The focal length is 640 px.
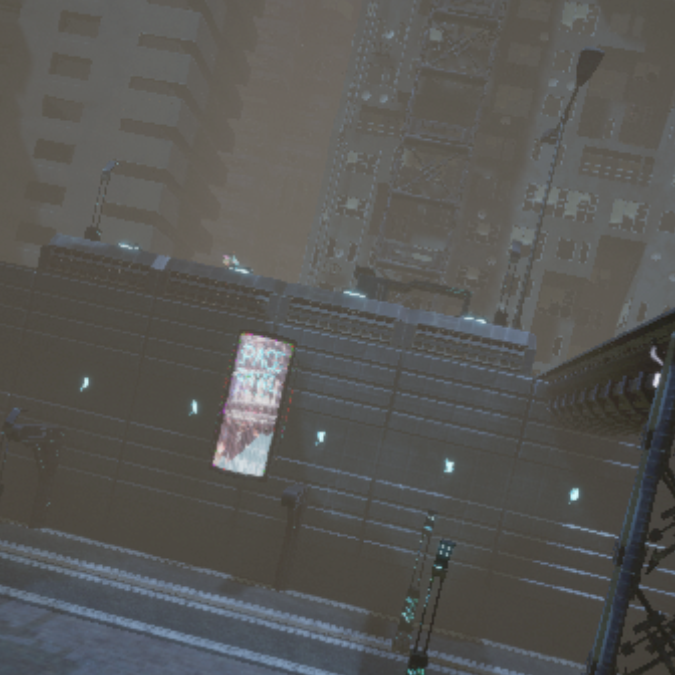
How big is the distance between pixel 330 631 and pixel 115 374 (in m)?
15.9

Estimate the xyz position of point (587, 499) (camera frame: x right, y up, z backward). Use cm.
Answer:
(1119, -733, -2781)

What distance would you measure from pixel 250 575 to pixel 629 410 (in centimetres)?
1832

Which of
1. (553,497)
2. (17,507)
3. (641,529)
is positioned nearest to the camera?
(641,529)

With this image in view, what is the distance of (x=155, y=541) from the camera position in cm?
2940

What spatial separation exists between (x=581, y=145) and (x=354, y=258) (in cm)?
1650

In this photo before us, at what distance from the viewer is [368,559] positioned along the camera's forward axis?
1109 inches

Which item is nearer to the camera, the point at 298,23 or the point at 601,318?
the point at 601,318

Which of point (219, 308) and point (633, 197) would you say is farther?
point (633, 197)

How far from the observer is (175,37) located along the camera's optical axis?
161 feet

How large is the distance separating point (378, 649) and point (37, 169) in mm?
41584

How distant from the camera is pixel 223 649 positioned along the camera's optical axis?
19.4m

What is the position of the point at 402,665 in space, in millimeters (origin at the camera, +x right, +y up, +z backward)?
(2364, -11855, -21471)

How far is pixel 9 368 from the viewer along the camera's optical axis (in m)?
31.5

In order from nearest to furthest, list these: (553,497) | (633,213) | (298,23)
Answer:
(553,497) < (633,213) < (298,23)

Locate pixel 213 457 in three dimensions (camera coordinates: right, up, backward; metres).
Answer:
(-5.68, -5.65, -29.11)

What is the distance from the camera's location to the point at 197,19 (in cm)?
4899

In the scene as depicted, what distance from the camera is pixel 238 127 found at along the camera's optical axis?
8314 centimetres

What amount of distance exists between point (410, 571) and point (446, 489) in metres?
4.13

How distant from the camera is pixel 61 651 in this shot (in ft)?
55.2

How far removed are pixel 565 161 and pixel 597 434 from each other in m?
23.6

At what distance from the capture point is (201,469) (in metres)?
29.5

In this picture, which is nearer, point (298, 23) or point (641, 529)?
point (641, 529)
